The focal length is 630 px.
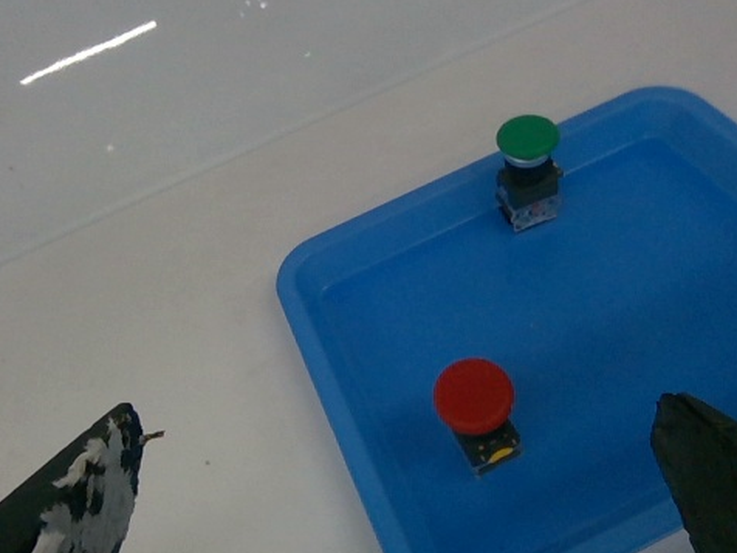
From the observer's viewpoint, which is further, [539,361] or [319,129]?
[319,129]

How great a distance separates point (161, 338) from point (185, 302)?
33mm

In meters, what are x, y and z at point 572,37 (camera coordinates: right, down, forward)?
(0.182, -0.215, 0.565)

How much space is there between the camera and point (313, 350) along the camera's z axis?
0.381m

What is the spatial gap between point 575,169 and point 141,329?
34.4cm

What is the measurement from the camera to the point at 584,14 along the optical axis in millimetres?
582

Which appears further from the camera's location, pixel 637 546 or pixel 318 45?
pixel 318 45

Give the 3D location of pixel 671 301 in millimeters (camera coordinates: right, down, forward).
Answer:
(185, 15, 386)

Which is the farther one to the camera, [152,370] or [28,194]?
[28,194]

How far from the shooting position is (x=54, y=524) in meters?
0.072

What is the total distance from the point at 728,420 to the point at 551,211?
35.6 centimetres

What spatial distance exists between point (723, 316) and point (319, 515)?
0.264 metres

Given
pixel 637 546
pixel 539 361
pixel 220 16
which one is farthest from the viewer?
pixel 220 16

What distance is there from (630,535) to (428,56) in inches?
17.61

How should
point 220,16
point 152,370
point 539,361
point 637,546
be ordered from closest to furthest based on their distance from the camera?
point 637,546
point 539,361
point 152,370
point 220,16

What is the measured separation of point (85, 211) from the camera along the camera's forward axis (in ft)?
1.825

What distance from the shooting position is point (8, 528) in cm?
6.9

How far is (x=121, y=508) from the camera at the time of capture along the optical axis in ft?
0.293

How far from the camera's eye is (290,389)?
405 millimetres

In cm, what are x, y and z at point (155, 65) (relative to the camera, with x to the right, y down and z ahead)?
(-18.1, -17.9, 52.2)

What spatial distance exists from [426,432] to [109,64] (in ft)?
1.299

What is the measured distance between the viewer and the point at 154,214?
0.542 meters

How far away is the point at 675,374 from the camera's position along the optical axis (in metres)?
0.358
